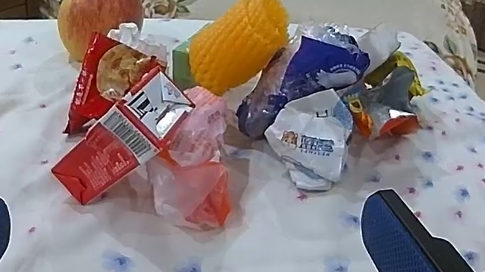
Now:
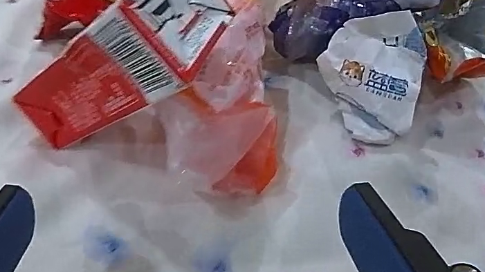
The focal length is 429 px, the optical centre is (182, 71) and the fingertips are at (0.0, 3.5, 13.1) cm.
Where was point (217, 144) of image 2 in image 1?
[185, 190]
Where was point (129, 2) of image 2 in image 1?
[123, 102]
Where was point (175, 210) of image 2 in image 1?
[163, 238]
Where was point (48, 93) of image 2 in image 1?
[76, 164]
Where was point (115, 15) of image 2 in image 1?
[115, 110]
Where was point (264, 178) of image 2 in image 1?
[222, 214]
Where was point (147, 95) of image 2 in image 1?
[138, 158]
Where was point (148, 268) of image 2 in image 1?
out of view
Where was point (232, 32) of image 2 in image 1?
[197, 119]
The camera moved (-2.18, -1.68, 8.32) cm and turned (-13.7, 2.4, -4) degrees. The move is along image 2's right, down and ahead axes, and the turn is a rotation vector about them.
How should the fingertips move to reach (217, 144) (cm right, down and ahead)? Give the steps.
In image 1: (185, 190)
Lens distortion: small
With the camera's turn undone = (185, 190) rotated by (13.7, -2.4, 4) degrees = (163, 84)
Parallax in y = 84 − 144 = -60 px
Pixels from centre = 84 − 71 = 13 px
Depth = (focal length × move down − pixels from centre × move ahead) / parallax = (429 × (-1.68) − 13 × 8.32) / (-60) = (-720.72 − 108.16) / (-60) = -828.88 / (-60) = 13.8 cm
Right of the camera = (x − centre x) × depth / focal length = (217 − 182) × 13.8 / 429 = 1.1 cm
Down from the camera = (y − centre y) × depth / focal length = (144 − 71) × 13.8 / 429 = 2.3 cm
Offset = (right, down, depth) − fingertips = (1.1, 2.3, 13.8) − (0.0, 3.5, 13.1) = (1.1, -1.2, 0.7) cm
Between the fingers? maybe
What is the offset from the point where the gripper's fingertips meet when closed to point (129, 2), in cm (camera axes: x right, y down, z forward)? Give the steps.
In image 1: (123, 102)
Lens distortion: small
With the camera's turn undone = (123, 102) rotated by (13.7, -2.4, 4) degrees = (105, -6)
Parallax in x = 105 − 129 = -24 px
Pixels from centre = 105 − 182 = -77 px
Depth = (focal length × move right − pixels from centre × move ahead) / parallax = (429 × (-2.18) − (-77) × 8.32) / (-24) = (-935.22 − (-640.64)) / (-24) = -294.58 / (-24) = 12.3 cm
Right of the camera = (x − centre x) × depth / focal length = (129 − 182) × 12.3 / 429 = -1.5 cm
Down from the camera = (y − centre y) × depth / focal length = (2 − 71) × 12.3 / 429 = -2.0 cm
Offset = (right, down, depth) − fingertips = (-1.5, -2.0, 12.3) − (0.0, 3.5, 13.1) = (-1.5, -5.5, -0.8) cm
Between the fingers? no
